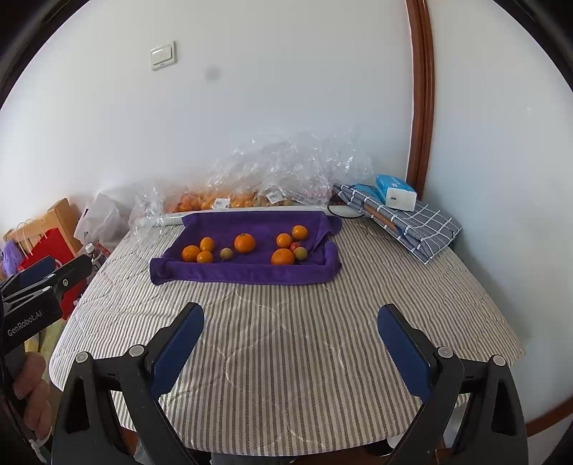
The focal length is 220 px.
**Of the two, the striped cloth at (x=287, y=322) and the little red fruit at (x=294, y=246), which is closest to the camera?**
striped cloth

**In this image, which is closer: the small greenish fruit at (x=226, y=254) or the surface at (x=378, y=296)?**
surface at (x=378, y=296)

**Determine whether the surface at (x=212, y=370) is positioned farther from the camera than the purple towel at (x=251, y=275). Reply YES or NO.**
NO

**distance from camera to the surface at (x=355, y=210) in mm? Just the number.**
554

